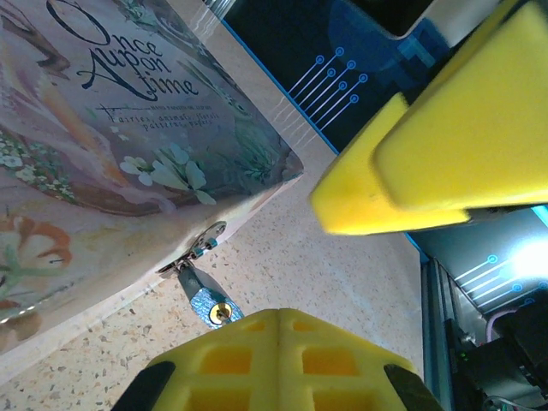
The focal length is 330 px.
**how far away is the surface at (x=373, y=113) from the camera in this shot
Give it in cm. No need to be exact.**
The camera is 69 centimeters from the surface at (x=373, y=113).

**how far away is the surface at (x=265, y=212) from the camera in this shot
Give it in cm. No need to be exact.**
The camera is 33 centimeters from the surface at (x=265, y=212).

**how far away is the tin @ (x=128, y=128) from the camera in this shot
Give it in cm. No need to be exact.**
The camera is 13 centimeters from the tin @ (x=128, y=128).

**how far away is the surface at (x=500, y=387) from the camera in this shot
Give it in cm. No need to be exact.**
The camera is 38 centimeters from the surface at (x=500, y=387).

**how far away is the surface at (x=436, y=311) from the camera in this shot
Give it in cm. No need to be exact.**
The camera is 51 centimeters from the surface at (x=436, y=311).

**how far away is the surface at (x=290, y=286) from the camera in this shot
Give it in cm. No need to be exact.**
The camera is 28 centimeters from the surface at (x=290, y=286).

